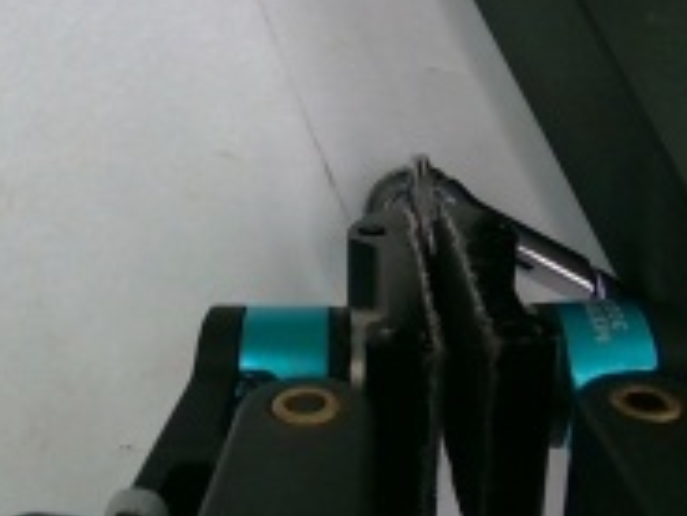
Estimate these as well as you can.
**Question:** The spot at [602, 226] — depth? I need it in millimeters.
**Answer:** 122

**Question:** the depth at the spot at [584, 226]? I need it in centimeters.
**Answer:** 12.8

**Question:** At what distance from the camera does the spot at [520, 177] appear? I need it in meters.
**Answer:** 0.129

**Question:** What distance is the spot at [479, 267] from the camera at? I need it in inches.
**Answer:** 3.4

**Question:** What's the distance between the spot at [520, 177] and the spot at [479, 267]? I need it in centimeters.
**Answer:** 4.6

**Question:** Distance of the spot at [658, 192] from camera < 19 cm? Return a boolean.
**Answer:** True

